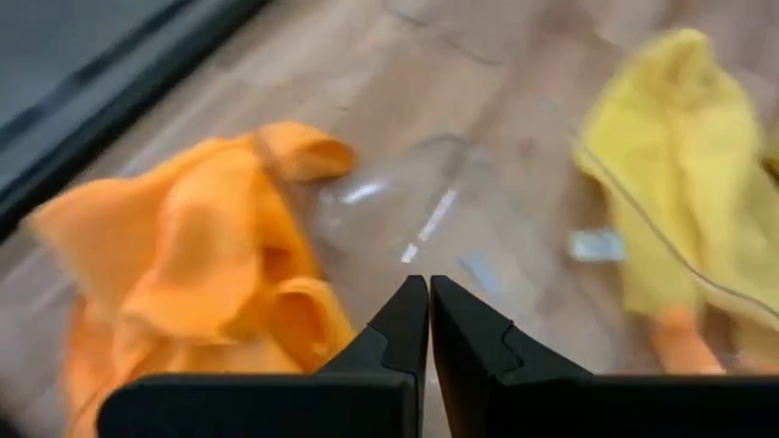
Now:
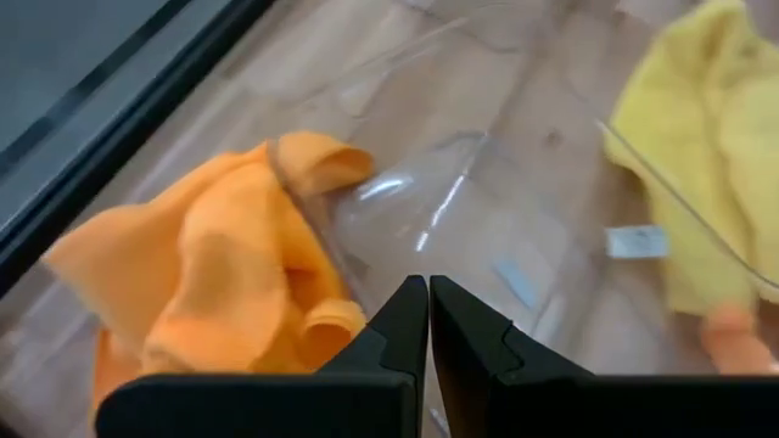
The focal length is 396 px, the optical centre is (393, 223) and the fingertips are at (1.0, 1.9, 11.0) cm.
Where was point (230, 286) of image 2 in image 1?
[208, 259]
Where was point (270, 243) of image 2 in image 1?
[250, 222]
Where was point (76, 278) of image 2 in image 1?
[59, 241]
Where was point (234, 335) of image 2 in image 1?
[207, 305]
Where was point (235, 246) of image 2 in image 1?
[216, 222]
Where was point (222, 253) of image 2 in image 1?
[203, 228]
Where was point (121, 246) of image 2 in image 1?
[105, 215]
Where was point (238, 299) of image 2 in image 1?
[215, 272]
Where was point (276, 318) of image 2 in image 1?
[249, 289]
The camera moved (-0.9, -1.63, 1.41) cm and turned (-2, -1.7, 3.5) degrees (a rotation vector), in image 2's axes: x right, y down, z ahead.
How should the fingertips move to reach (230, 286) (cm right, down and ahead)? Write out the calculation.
In image 1: (208, 259)
Lens distortion: small
Corrected for the turn = (208, 259) rotated by (2, 1.7, -3.5) degrees = (225, 255)
Parallax in y = 255 - 286 = -31 px
Pixels from centre = 255 - 223 = 32 px
Depth = (focal length · move down - pixels from centre · move ahead) / parallax = (396 · (-1.63) - 32 · 1.41) / (-31) = (-645.48 - 45.12) / (-31) = -690.6 / (-31) = 22.3 cm
Right of the camera = (x - centre x) · depth / focal length = (230 - 393) · 22.3 / 396 = -9.2 cm
Down from the camera = (y - centre y) · depth / focal length = (286 - 223) · 22.3 / 396 = 3.5 cm
Offset = (right, down, depth) - fingertips = (-9.2, 3.5, 22.3) - (1.0, 1.9, 11.0) = (-10.2, 1.6, 11.3) cm
Between the fingers? no
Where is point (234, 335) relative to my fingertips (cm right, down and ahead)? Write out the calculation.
In image 1: (207, 305)
Lens distortion: small
Corrected for the turn = (207, 305) rotated by (2, 1.7, -3.5) degrees = (227, 300)
Parallax in y = 300 - 335 = -35 px
Pixels from centre = 300 - 223 = 77 px
Depth = (focal length · move down - pixels from centre · move ahead) / parallax = (396 · (-1.63) - 77 · 1.41) / (-35) = (-645.48 - 108.57) / (-35) = -754.05 / (-35) = 21.5 cm
Right of the camera = (x - centre x) · depth / focal length = (234 - 393) · 21.5 / 396 = -8.6 cm
Down from the camera = (y - centre y) · depth / focal length = (335 - 223) · 21.5 / 396 = 6.1 cm
Offset = (right, down, depth) - fingertips = (-8.6, 6.1, 21.5) - (1.0, 1.9, 11.0) = (-9.6, 4.2, 10.5) cm
Between the fingers? no
